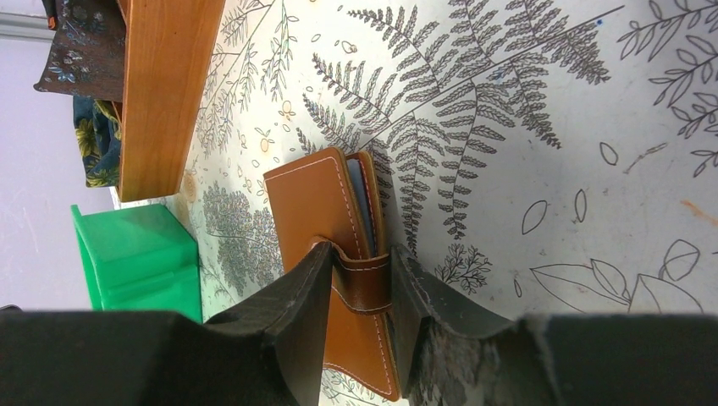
* **the wallet at pixel <323, 192> L/R:** Left
* **axial distance tip to the wallet at pixel <323, 192>:** 21 mm
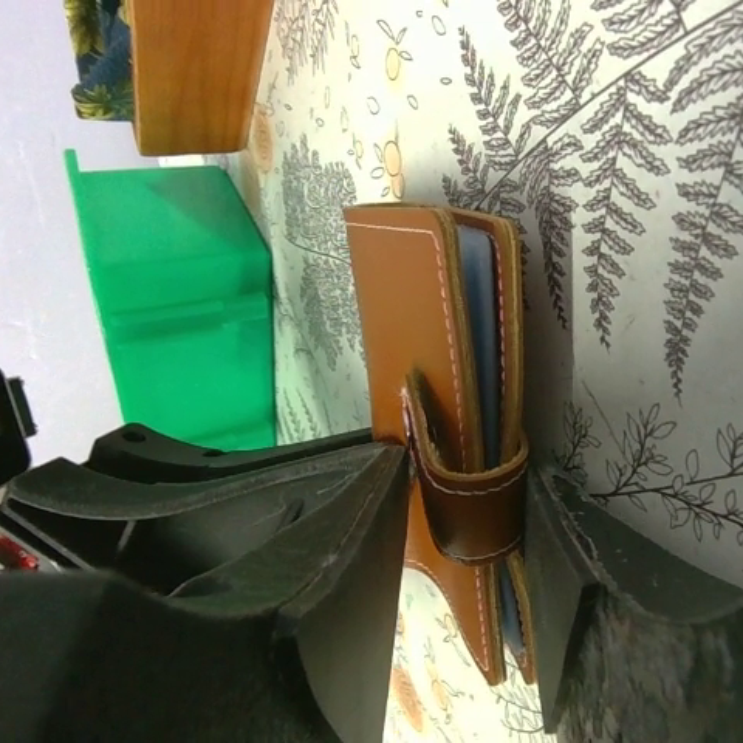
* **axial distance tip to the wallet at pixel <435, 256>:** 19 mm
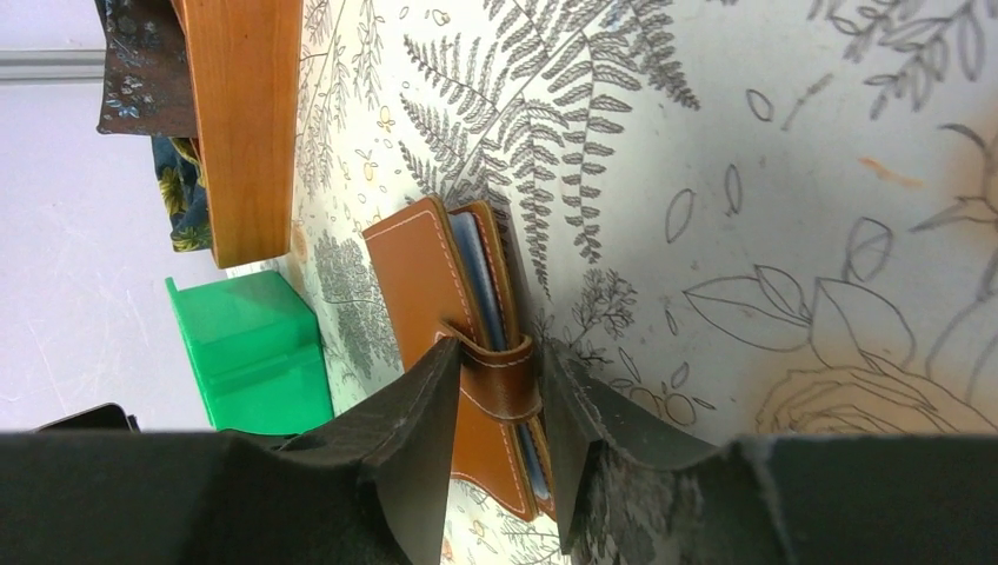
* **axial distance tip to the wallet at pixel <434, 247>:** 28 mm
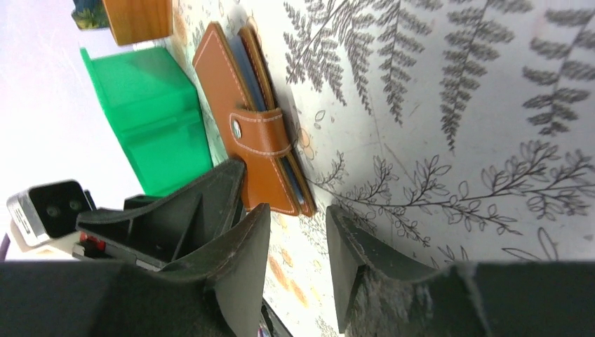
* **axial distance tip to the wallet at pixel <228, 62>:** 52 mm
